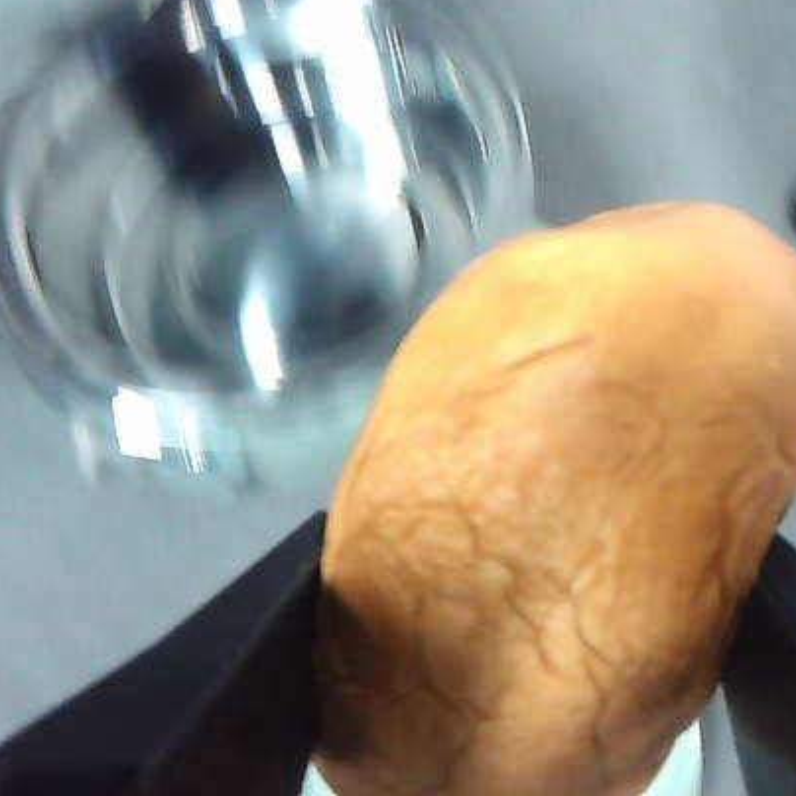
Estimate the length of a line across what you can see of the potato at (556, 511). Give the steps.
Physical size ≈ 4.2 cm
Edge pixels: (363, 429), (747, 592)
Size in the image = √((747 − 363)² + (592 − 429)²) = 417 px
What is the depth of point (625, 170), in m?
0.540
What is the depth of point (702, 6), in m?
0.583
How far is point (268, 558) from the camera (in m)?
0.103
